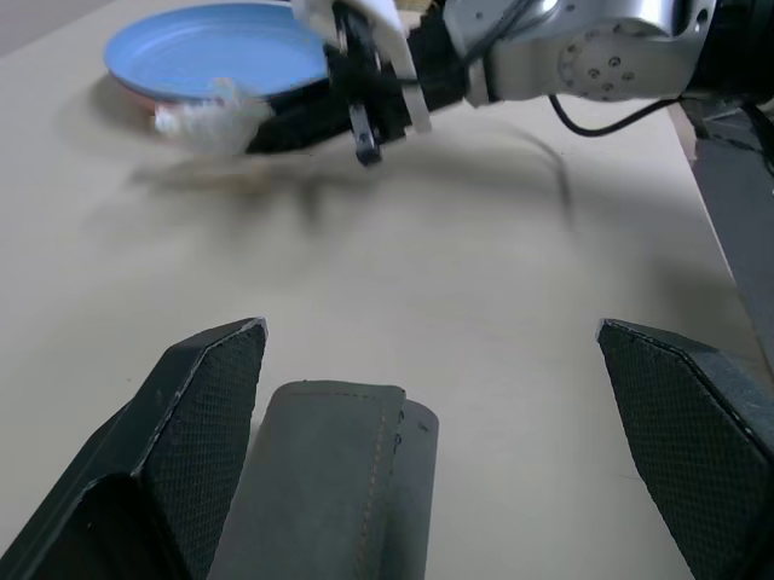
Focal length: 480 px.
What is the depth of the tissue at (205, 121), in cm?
29.0
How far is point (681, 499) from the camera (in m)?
0.074
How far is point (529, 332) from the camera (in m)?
0.230
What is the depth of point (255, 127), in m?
0.292
